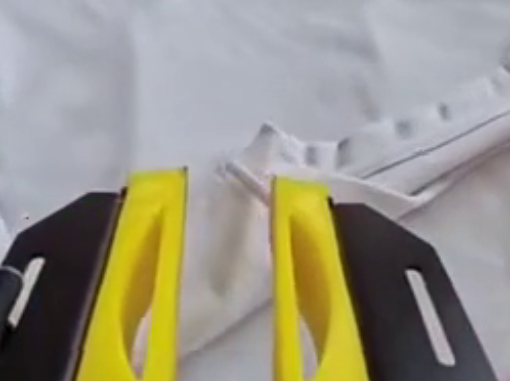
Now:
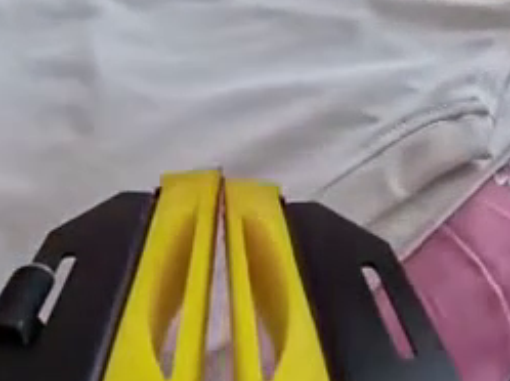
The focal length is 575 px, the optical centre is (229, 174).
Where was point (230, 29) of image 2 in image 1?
[490, 36]
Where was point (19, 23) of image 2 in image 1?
out of view
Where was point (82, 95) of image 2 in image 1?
[368, 75]
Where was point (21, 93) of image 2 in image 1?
[305, 62]
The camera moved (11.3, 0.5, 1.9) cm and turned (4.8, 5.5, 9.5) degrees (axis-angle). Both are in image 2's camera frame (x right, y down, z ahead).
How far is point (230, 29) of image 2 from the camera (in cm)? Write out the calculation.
In image 1: (490, 36)
Lens distortion: too large to triangulate
Estimated depth: about 32.7 cm
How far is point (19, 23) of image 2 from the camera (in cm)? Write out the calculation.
In image 1: out of view, so can't triangulate
Estimated depth: about 32.1 cm
